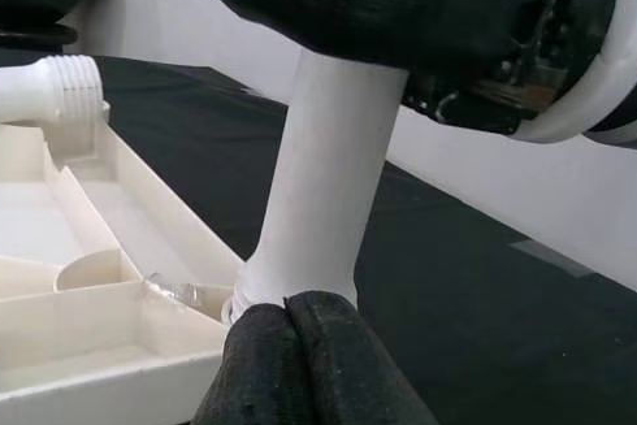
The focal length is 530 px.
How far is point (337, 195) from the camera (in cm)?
16.8
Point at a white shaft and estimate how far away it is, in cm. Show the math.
Pixel: (336, 209)
Edges: (272, 185), (369, 207)
Apparent span = √((369 − 272)² + (207 − 185)²) = 99 px
Real span ≈ 3.4 cm
Distance = focal length × real span ÷ apparent span = 530 × 3.4 ÷ 99 = 18.2 cm
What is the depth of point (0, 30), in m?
0.86
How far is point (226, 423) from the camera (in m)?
0.06
